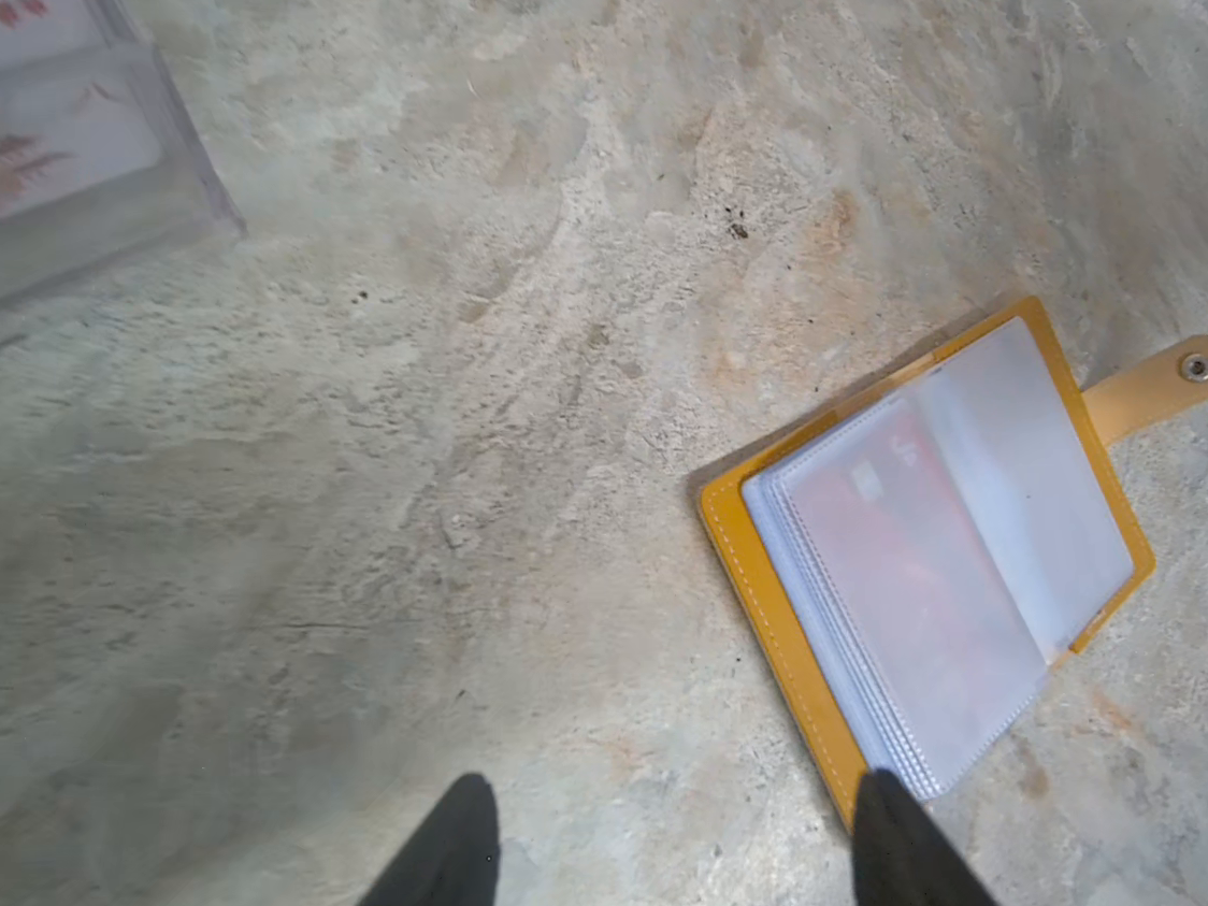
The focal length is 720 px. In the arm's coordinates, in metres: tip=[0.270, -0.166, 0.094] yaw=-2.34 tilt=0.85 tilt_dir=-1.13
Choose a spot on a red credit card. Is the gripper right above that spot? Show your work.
Red credit card: pixel (908, 560)
Where the gripper would land: (521, 739)
Gap right in the picture ≈ 0.109 m
Gap up in the picture ≈ 0.041 m
Picture right, in the arm's axes = (cos(yaw), sin(yaw)) = (cos(-2.34), sin(-2.34)) = (-0.696, -0.718)
Picture up, in the arm's axes = (-sin(yaw), cos(yaw)) = (0.718, -0.696)
Move = gap right · picture right + gap up · picture up = 0.109 · (-0.696, -0.718) + 0.041 · (0.718, -0.696) = (-0.046, -0.107) m
Goal = tip + move = (0.270, -0.166) + (-0.046, -0.107) = (0.224, -0.273) m
Length of the move = √((-0.046)² + (-0.107)²) = 0.116 m
Lined up (within 0.02 m)? 0.116 ≥ 0.02, so no
